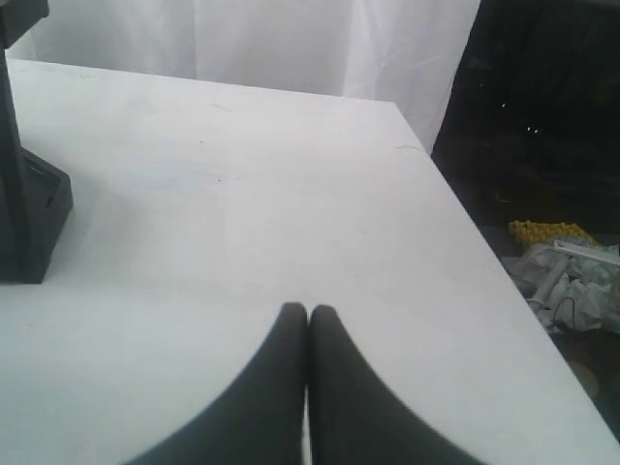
Prompt: What is the depth value of pixel (160, 361), in centimeters?
Response: 29.8

Prompt: Give the depth of pixel (40, 89) relative to the camera. [centimeters]
Response: 58.3

Prompt: How far into the scene is pixel (357, 238), counting from the camera, in centimeters?
Response: 43.0

Prompt: Need to know if pixel (284, 340) is further from the camera than pixel (232, 272).
Response: Nope.

